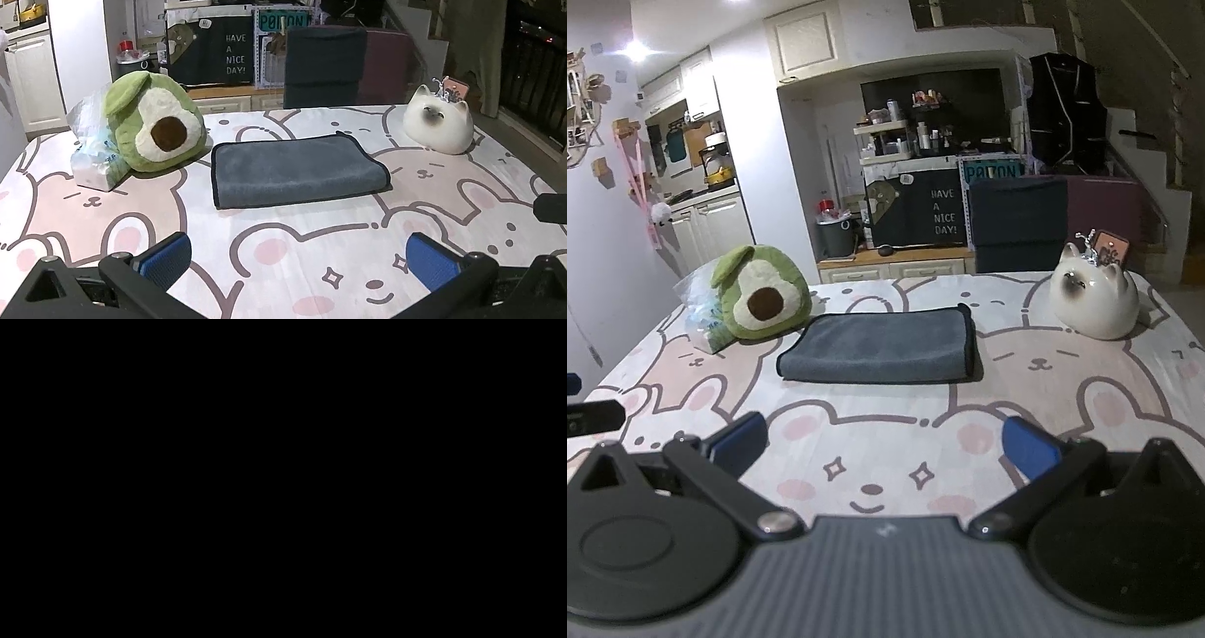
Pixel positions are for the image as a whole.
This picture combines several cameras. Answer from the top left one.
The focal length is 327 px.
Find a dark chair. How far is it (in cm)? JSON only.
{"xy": [326, 67], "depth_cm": 139.4}
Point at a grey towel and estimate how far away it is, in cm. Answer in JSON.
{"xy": [295, 171], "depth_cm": 56.6}
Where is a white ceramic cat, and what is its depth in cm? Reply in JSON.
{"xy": [440, 125], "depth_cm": 64.7}
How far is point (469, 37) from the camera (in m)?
2.783
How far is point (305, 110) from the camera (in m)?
0.807
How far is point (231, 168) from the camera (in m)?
0.558
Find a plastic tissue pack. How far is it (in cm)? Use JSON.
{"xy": [92, 147], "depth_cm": 47.7}
